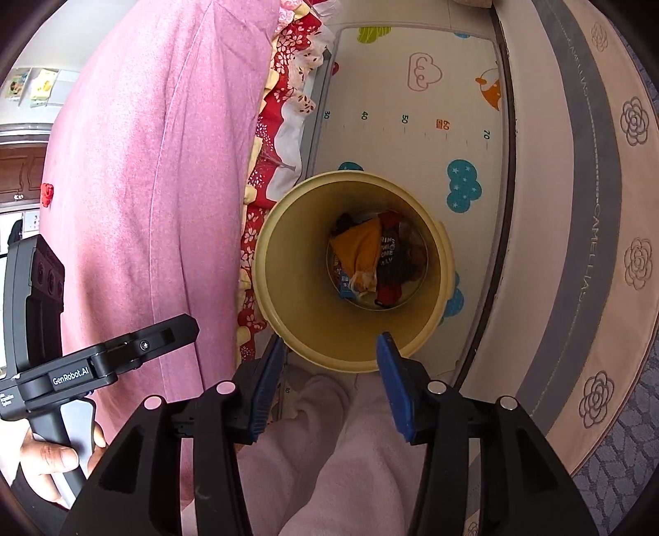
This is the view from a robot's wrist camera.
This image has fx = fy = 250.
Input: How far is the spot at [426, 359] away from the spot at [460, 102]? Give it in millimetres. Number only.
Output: 646
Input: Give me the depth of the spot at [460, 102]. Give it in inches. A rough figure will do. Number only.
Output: 17
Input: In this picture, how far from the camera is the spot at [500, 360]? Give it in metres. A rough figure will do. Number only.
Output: 0.35
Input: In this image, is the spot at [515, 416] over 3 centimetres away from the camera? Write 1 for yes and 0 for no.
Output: 1
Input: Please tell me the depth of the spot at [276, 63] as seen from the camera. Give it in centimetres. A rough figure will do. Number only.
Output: 31
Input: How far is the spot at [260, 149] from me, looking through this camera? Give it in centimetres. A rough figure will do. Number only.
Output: 35
